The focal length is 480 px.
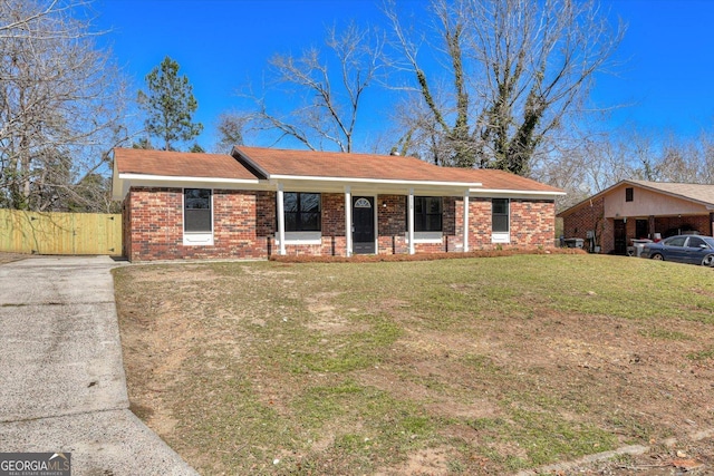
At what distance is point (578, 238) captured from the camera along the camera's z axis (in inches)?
1057

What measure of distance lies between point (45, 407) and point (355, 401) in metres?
2.60

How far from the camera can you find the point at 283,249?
15.0 m

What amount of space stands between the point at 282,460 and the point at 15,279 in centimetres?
958

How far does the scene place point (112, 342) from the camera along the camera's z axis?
18.6ft

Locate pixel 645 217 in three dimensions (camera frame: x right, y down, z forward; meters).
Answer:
(15.23, -1.06, 25.12)

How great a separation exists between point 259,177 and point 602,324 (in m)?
11.2

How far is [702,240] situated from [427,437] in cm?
1835

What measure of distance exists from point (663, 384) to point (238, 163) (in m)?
14.9

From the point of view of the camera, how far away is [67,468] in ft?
10.1

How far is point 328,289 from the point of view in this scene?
30.2 feet

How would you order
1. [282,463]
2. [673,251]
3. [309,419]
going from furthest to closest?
[673,251] > [309,419] > [282,463]

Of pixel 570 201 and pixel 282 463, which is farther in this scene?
pixel 570 201

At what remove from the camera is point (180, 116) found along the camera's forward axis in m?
32.0

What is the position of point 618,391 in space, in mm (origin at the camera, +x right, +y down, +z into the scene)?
(2608, 1535, 4742)

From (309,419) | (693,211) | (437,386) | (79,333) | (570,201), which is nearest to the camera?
(309,419)

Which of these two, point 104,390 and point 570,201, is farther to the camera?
point 570,201

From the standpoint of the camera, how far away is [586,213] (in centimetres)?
2741

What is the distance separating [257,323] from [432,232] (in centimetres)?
1221

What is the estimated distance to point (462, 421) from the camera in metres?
3.94

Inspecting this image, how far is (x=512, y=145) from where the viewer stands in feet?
93.4

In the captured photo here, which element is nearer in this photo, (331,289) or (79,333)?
(79,333)

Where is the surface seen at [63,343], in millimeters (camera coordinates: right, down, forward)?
(-3435, 1238, 5559)
